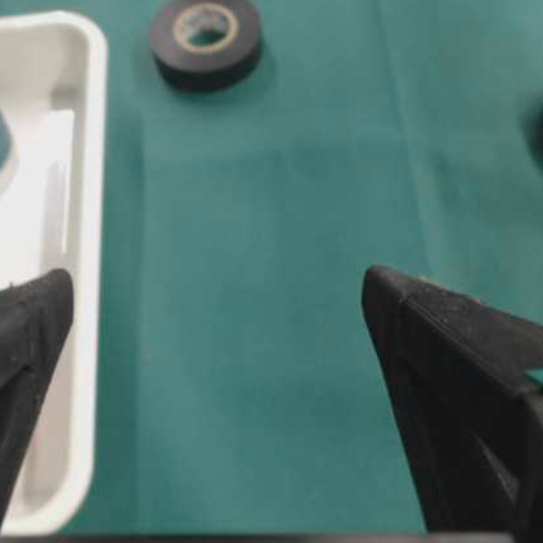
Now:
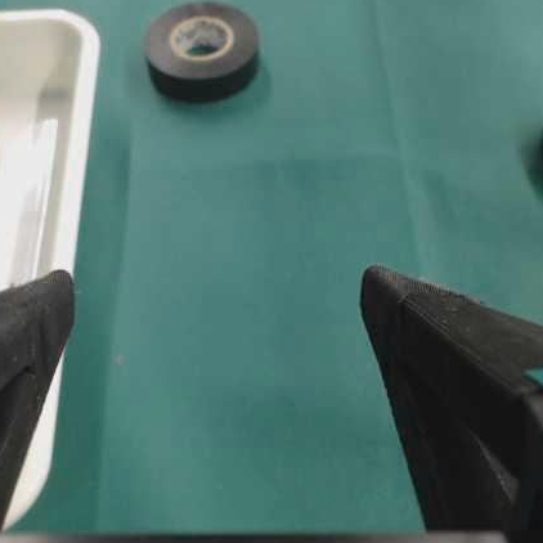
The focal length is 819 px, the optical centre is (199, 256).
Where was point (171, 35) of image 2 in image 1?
[175, 25]
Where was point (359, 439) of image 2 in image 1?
[374, 422]
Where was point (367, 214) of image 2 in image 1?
[374, 199]
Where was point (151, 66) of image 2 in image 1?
[157, 58]
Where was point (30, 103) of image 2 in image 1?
[42, 104]
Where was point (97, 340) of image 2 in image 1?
[125, 339]
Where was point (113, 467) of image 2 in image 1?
[149, 460]
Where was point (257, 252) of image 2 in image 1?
[271, 244]
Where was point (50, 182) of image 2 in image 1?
[69, 183]
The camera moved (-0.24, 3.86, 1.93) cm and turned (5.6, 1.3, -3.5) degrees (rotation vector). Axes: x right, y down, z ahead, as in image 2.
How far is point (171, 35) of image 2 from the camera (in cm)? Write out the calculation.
Match in image 1: (175, 25)
Lens distortion: small
Without the rotation = (175, 25) rotated by (-5.6, -1.3, 3.5) degrees = (169, 108)
Shift in y = 108 - 35 = 73 px
Pixels from centre = 108 - 256 = -148 px
Depth = (focal length × move down - pixels from centre × move ahead) / shift = (819 × 3.86 - (-148) × 1.93) / 73 = (3161.34 - (-285.64)) / 73 = 3446.98 / 73 = 47.2 cm
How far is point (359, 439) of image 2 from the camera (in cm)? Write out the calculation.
Match in image 1: (374, 422)
Lens distortion: small
Without the rotation = (374, 422) rotated by (-5.6, -1.3, 3.5) degrees = (346, 516)
Shift in y = 516 - 439 = 77 px
Pixels from centre = 516 - 256 = 260 px
Depth = (focal length × move down - pixels from centre × move ahead) / shift = (819 × 3.86 - 260 × 1.93) / 77 = (3161.34 - 501.8) / 77 = 2659.54 / 77 = 34.5 cm
